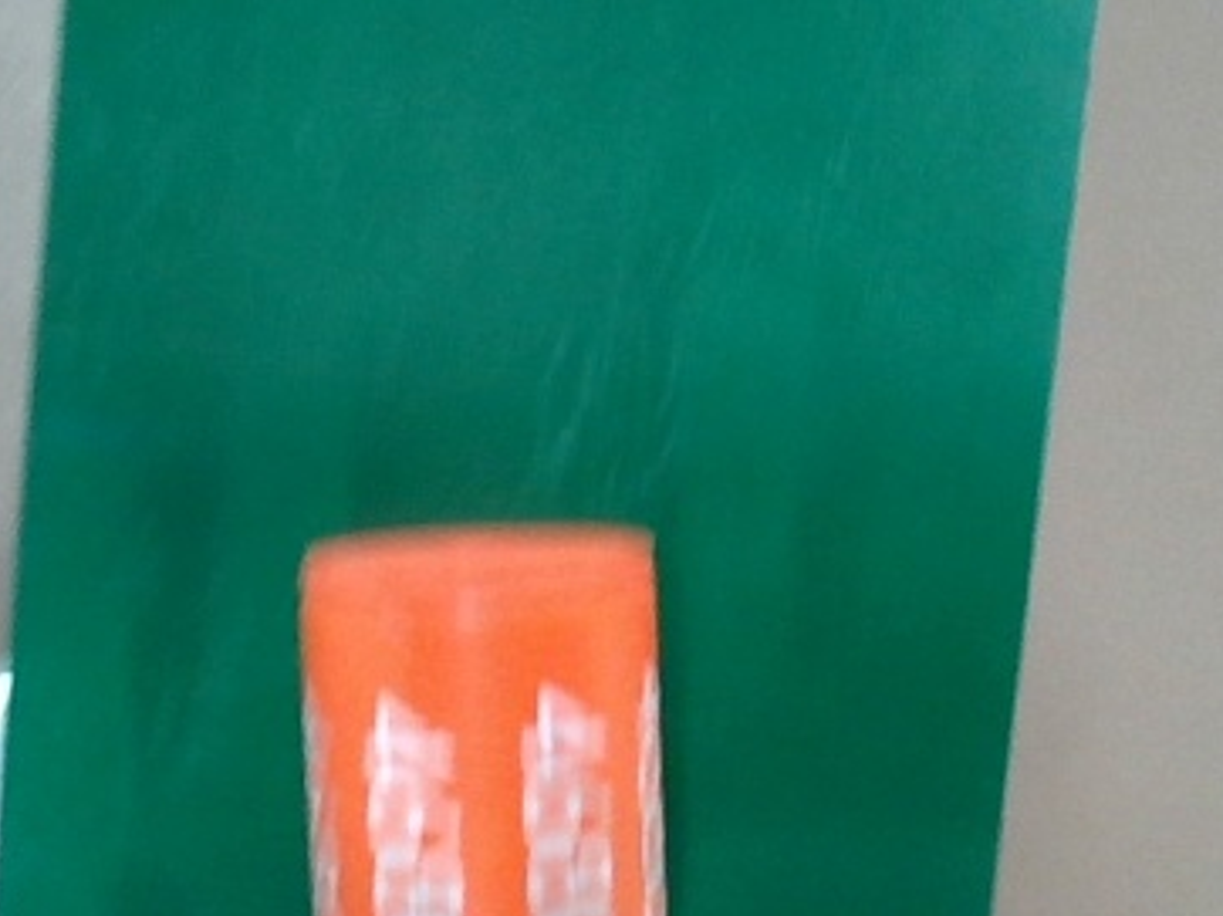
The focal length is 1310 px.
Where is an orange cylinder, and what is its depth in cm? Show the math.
Location: (478, 660)
Edges: (314, 899), (662, 887)
Apparent size = √((662 − 314)² + (899 − 887)²) = 348 px
Actual size ≈ 4.4 cm
Depth = focal length × actual size / apparent size = 1310 × 4.4 / 348 = 16.6 cm
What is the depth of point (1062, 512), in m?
0.273
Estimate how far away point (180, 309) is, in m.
0.183
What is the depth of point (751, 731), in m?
0.192
